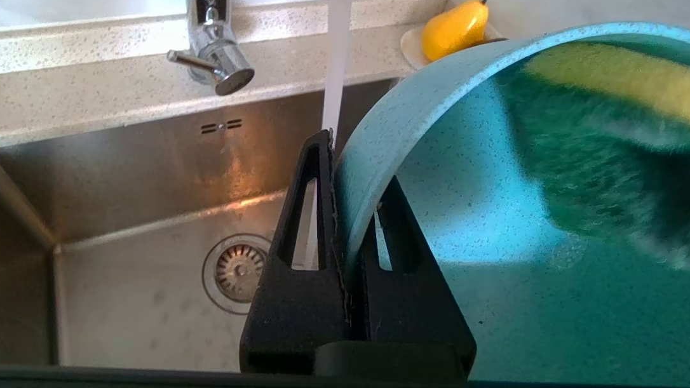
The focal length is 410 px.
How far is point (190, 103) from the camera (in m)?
0.452
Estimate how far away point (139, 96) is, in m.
0.446
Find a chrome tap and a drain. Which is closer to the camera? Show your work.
Chrome tap: at (218, 65), depth ≈ 40.1 cm
Drain: at (235, 260), depth ≈ 57.0 cm
Compare the depths: 40.1 < 57.0
Answer: chrome tap
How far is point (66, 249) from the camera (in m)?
0.548
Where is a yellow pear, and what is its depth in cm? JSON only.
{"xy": [455, 28], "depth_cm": 51.4}
